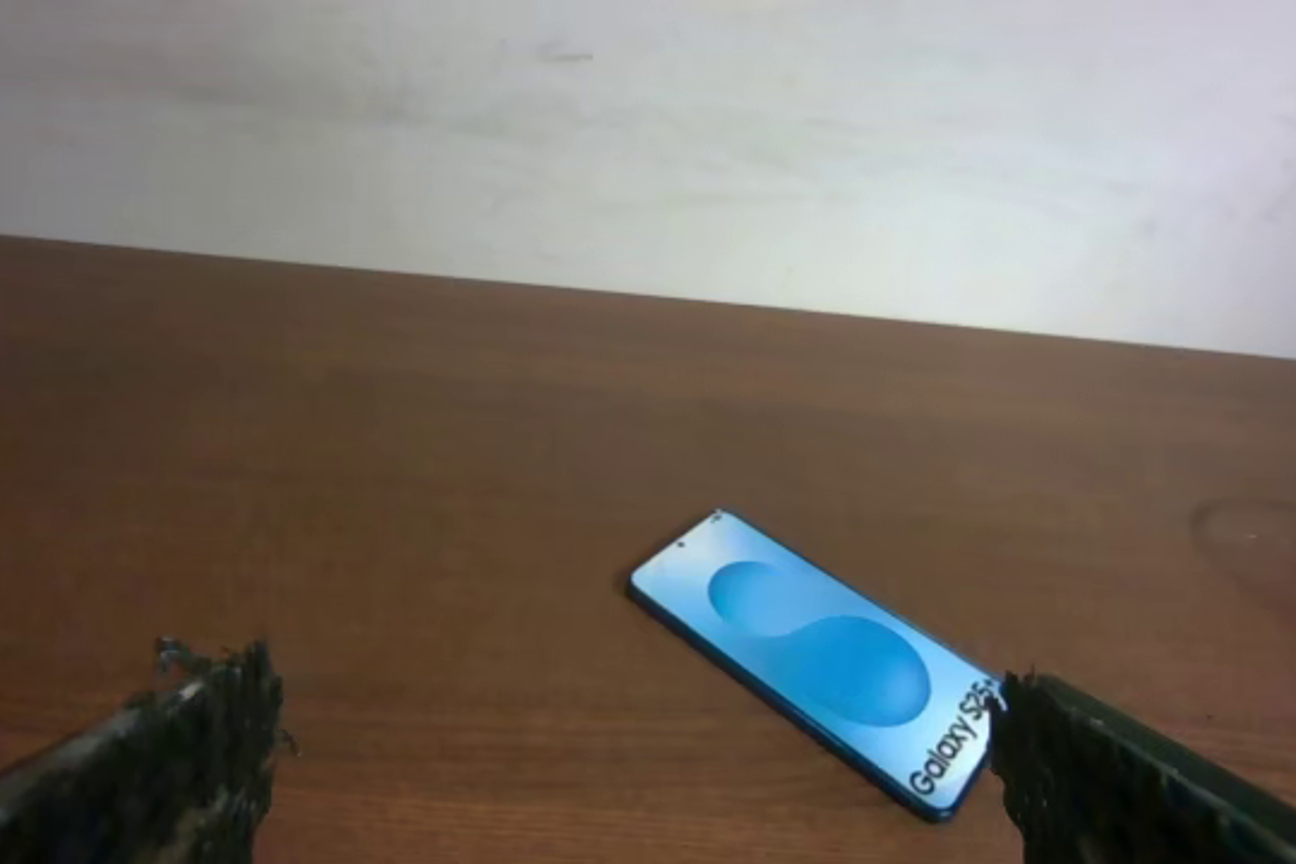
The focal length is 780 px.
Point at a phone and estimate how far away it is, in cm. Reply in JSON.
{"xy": [846, 668], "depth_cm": 32.1}
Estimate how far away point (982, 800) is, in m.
0.287
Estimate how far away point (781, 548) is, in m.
0.377
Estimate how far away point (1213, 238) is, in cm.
60.2
